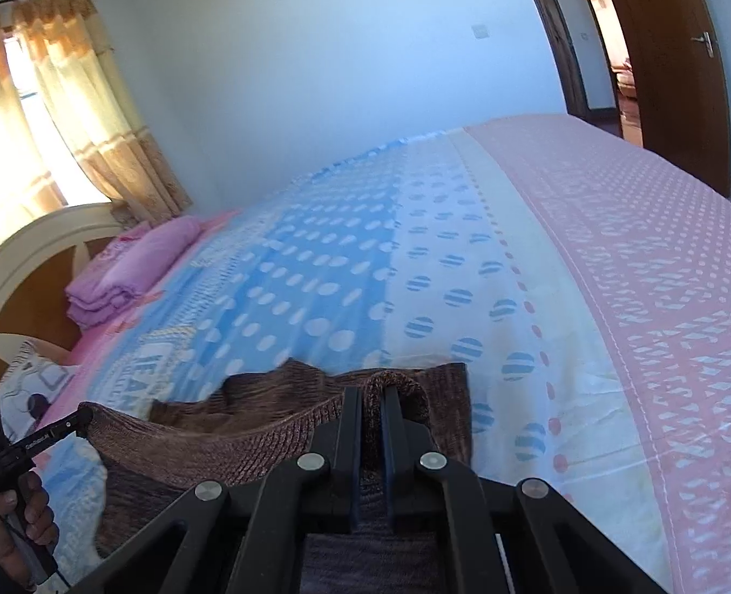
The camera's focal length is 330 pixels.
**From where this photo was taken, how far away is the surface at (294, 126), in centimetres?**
Approx. 194.2 cm

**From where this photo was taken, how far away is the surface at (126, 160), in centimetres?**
Approx. 127.9 cm

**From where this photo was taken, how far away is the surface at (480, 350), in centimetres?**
Approx. 28.7 cm

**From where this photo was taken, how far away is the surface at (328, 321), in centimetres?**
Approx. 41.0 cm

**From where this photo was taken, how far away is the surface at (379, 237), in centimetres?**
Approx. 53.9 cm

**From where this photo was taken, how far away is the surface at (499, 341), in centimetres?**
Approx. 28.4 cm

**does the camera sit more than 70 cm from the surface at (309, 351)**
Nope

